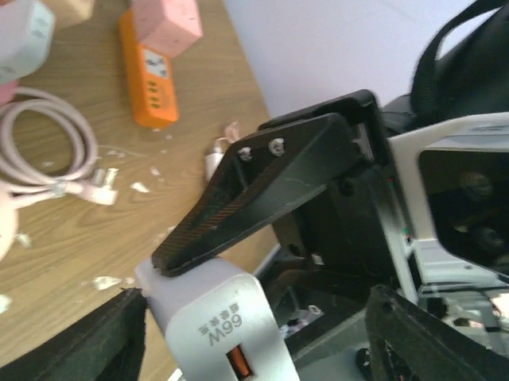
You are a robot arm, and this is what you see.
How much approach distance remains between the fingertips and the pink socket block located at (167,24)? Round it.
0.35 m more.
What is the distance that the fingertips are from the grey charger plug located at (211,311)? Round it.
0.02 m in a straight line.
Side offset from my fingertips to the pink socket block located at (167,24)? Round it.
About 0.10 m to the left, I think.
